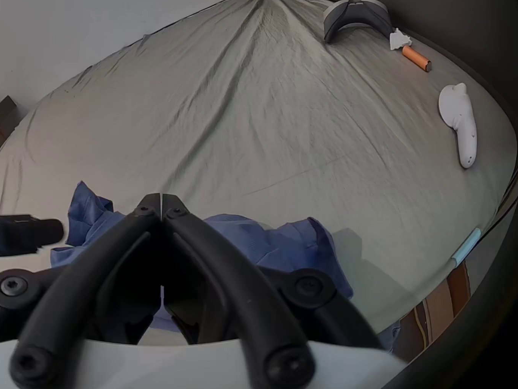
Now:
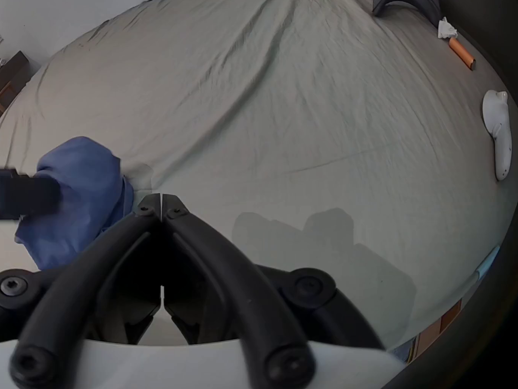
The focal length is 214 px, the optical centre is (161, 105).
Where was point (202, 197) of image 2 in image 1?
hidden
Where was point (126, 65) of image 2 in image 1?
[107, 111]
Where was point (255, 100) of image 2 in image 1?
[214, 137]
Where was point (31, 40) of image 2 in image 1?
[18, 85]
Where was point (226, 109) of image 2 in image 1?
[190, 147]
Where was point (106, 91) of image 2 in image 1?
[90, 136]
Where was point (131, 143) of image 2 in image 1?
[112, 182]
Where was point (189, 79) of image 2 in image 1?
[160, 123]
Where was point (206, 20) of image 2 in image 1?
[177, 65]
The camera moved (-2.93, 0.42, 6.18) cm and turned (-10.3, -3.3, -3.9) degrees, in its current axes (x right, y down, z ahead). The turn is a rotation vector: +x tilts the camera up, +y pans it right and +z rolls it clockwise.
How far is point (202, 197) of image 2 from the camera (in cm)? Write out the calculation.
Same point in image 1: hidden, so can't triangulate
Depth by eye ≈ 23.8 cm
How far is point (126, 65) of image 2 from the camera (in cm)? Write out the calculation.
Same point in image 1: (107, 111)
Lens distortion: small
Corrected for the turn = (107, 111) rotated by (10.3, 3.3, 3.9) degrees = (120, 69)
Parallax in x = 120 - 126 = -6 px, too small to triangulate
Depth by eye ≈ 64.6 cm
